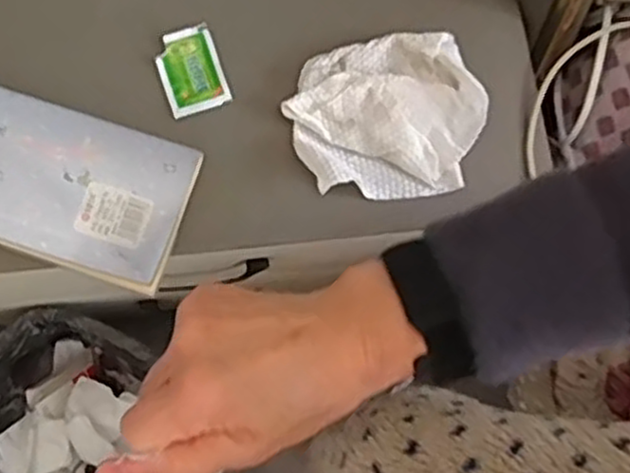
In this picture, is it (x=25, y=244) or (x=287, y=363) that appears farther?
(x=25, y=244)

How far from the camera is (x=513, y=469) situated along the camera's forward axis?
18.01 inches

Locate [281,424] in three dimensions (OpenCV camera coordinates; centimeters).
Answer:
(-1.4, 7.8, 31.3)

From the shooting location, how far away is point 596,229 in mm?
305

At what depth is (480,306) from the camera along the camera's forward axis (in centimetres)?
30.9

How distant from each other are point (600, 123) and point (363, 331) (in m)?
0.340

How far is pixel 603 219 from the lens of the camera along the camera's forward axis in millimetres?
305

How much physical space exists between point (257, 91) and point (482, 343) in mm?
252

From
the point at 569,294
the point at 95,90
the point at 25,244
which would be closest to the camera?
the point at 569,294

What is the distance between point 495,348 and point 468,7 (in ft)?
0.961

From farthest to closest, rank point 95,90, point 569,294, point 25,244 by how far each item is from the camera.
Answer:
1. point 95,90
2. point 25,244
3. point 569,294

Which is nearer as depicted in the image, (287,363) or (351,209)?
(287,363)

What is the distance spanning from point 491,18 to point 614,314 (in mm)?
277

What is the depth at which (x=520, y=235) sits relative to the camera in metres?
0.309

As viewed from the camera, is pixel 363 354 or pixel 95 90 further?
pixel 95 90

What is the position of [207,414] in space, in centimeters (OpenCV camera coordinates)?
(-4.4, 7.2, 30.1)

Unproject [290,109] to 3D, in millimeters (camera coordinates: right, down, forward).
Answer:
(-16, -81, 486)

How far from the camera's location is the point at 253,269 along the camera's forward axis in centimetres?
57.8

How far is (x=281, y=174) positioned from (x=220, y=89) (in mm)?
69

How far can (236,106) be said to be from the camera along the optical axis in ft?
1.607

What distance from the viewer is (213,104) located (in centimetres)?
48.8

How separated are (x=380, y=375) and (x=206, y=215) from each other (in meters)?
0.194

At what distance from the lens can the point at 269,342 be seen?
321 millimetres
